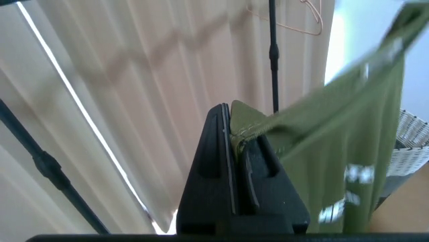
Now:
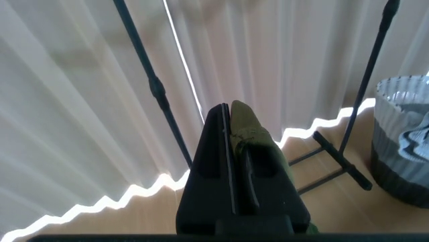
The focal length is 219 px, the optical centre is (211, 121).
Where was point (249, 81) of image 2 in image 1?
[172, 134]
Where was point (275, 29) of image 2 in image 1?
[186, 81]
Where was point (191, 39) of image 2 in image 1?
[98, 101]
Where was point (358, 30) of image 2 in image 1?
[258, 74]
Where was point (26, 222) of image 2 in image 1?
out of view
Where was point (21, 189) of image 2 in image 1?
out of view
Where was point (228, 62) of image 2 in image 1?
[144, 118]
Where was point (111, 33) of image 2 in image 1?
out of view
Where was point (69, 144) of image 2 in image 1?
out of view
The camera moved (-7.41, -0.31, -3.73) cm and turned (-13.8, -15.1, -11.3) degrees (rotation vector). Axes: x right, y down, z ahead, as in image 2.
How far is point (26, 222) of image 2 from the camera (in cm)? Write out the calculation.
Same point in image 1: out of view, so can't triangulate
Depth by eye ≈ 125.8 cm
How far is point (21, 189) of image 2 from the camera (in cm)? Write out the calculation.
Same point in image 1: out of view, so can't triangulate
Depth by eye ≈ 111.4 cm
